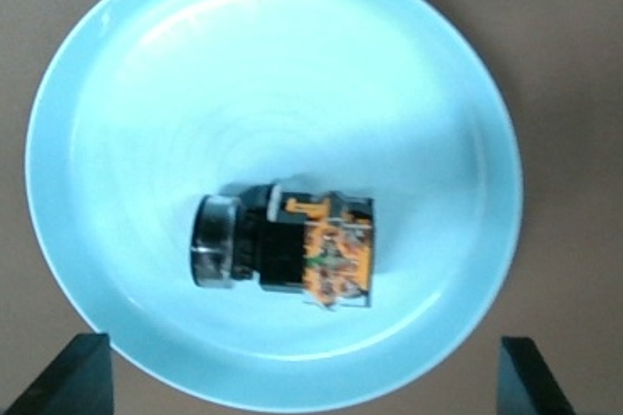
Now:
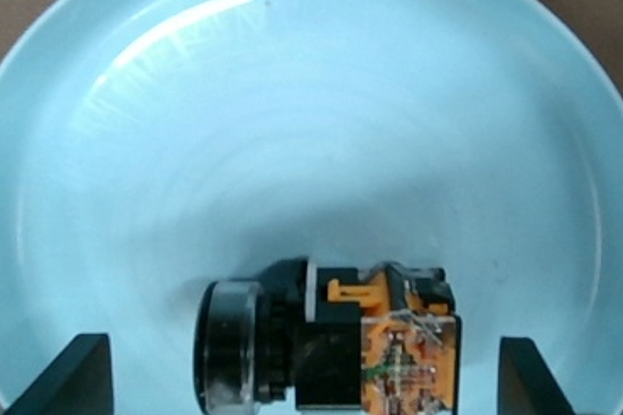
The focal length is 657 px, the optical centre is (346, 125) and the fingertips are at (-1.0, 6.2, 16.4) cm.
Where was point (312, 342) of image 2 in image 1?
[272, 236]
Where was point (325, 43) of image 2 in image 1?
[296, 31]
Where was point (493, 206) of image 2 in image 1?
[410, 153]
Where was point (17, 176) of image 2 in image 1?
[73, 115]
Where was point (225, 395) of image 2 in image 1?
[210, 269]
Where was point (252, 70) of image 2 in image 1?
[242, 47]
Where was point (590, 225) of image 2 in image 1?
[477, 170]
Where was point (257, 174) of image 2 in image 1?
[243, 121]
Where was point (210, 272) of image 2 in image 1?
[205, 189]
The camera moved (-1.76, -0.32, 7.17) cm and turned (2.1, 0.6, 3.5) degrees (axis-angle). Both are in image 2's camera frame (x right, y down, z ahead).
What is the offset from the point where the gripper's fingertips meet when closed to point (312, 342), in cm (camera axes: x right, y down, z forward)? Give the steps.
Match in image 1: (272, 236)
Lens distortion: small
With the camera's turn undone = (272, 236) rotated by (-2.1, -0.6, -3.5) degrees = (272, 266)
Parallax in y = 266 - 342 = -76 px
Pixels from centre = 266 - 125 = 141 px
Depth = (focal length * move down - pixels from centre * move ahead) / parallax = (657 * (-0.32) - 141 * 7.17) / (-76) = (-210.24 - 1010.97) / (-76) = -1221.21 / (-76) = 16.1 cm
Right of the camera = (x - centre x) * depth / focal length = (312 - 346) * 16.1 / 657 = -0.8 cm
Down from the camera = (y - centre y) * depth / focal length = (342 - 125) * 16.1 / 657 = 5.3 cm
From the fingertips = (right, down, depth) - fingertips = (-0.8, 5.3, 16.1) - (-1.0, 6.2, 16.4) = (0.2, -0.9, -0.3) cm
Between the fingers? yes
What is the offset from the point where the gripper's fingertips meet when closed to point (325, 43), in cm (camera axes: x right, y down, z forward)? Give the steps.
Match in image 1: (296, 31)
Lens distortion: small
With the camera's turn undone = (296, 31) rotated by (-2.1, -0.6, -3.5) degrees = (284, 59)
Parallax in x = 284 - 325 = -41 px
Pixels from centre = 284 - 346 = -62 px
Depth = (focal length * move right - pixels from centre * move ahead) / parallax = (657 * (-1.76) - (-62) * 7.17) / (-41) = (-1156.32 - (-444.54)) / (-41) = -711.78 / (-41) = 17.4 cm
Right of the camera = (x - centre x) * depth / focal length = (325 - 346) * 17.4 / 657 = -0.6 cm
Down from the camera = (y - centre y) * depth / focal length = (43 - 125) * 17.4 / 657 = -2.2 cm
From the fingertips = (right, down, depth) - fingertips = (-0.6, -2.2, 17.4) - (-1.0, 6.2, 16.4) = (0.4, -8.4, 1.0) cm
Between the fingers? no
